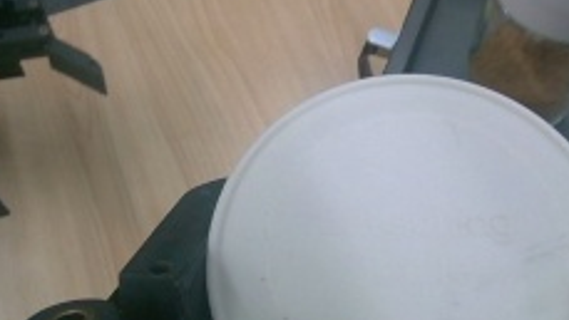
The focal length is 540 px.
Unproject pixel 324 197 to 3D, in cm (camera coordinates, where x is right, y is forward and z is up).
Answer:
(0.7, 8.6, -0.6)

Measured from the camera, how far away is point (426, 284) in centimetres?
7.8

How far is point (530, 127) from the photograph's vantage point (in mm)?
87

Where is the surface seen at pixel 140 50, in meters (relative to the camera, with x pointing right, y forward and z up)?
(-0.144, 0.575, 0.111)

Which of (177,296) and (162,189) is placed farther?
(162,189)

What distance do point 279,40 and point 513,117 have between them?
1.615 ft

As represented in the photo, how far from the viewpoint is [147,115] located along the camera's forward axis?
536 millimetres

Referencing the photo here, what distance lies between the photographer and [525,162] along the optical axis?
84 mm

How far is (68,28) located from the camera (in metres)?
0.600

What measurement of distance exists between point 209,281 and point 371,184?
2.9cm

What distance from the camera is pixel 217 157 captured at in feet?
1.654

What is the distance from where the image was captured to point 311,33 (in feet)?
1.855

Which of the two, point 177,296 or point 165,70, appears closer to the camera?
point 177,296

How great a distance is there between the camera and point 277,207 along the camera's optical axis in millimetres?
86

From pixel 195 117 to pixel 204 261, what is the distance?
45.5 cm

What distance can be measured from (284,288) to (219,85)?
47.8cm

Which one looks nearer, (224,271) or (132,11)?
(224,271)

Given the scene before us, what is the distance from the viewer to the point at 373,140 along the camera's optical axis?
8.9 centimetres

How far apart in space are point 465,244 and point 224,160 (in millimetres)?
429

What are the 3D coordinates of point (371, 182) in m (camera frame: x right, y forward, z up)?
(0.014, 0.086, -0.004)

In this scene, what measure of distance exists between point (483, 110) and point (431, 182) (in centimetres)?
1.6
